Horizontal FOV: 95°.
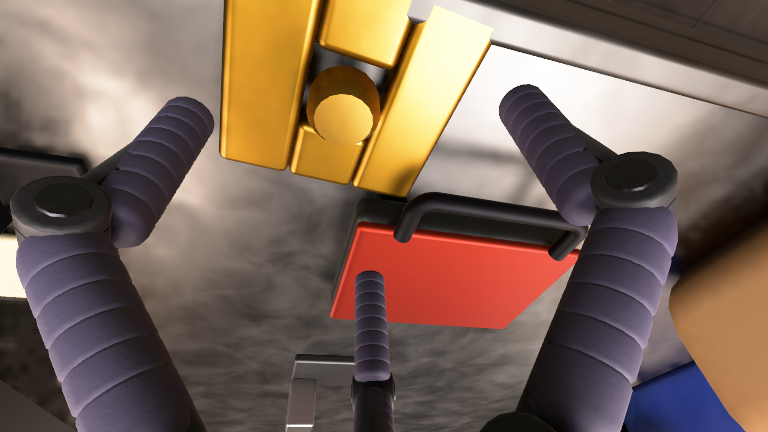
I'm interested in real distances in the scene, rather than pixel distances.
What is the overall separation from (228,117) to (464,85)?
12.4 centimetres

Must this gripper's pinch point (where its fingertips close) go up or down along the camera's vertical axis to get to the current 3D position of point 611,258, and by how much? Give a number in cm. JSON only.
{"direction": "down", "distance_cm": 2.0}

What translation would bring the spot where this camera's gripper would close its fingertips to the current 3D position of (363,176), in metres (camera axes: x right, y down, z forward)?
(-0.005, -0.012, 0.091)

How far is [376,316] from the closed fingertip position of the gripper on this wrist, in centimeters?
5.8

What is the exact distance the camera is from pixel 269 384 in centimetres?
53.6

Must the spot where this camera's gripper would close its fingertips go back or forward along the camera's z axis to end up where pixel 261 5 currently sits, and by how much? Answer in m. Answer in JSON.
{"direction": "forward", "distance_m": 0.019}

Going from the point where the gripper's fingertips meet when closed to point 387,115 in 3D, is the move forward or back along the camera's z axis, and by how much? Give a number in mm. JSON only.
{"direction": "forward", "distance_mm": 61}

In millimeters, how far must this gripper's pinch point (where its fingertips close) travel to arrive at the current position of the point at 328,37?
76

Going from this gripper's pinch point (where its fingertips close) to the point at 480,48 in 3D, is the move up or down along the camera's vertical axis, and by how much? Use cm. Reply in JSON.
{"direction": "up", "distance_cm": 6.7}

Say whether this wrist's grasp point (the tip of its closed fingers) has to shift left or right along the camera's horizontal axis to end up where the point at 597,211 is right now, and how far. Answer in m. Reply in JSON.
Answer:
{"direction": "right", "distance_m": 0.052}

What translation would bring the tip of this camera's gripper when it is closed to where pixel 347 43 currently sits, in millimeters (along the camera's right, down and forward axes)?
(-9, -66, 32)

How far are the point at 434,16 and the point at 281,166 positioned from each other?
4.57 inches

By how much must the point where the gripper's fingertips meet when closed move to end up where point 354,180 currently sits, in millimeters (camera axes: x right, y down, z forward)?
(-11, -10, 96)

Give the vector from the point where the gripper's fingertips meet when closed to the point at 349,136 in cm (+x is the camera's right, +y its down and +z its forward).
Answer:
(-0.9, -2.7, 4.6)

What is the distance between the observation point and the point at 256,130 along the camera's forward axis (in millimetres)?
192

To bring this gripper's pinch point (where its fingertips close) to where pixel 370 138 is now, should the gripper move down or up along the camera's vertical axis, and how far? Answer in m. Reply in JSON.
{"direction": "up", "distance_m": 0.032}

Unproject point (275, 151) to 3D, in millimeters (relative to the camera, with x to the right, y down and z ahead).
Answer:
(-62, -37, 203)

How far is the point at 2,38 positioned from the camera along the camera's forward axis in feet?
0.549

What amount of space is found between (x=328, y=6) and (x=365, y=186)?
0.104 metres

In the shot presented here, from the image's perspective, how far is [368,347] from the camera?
0.453ft
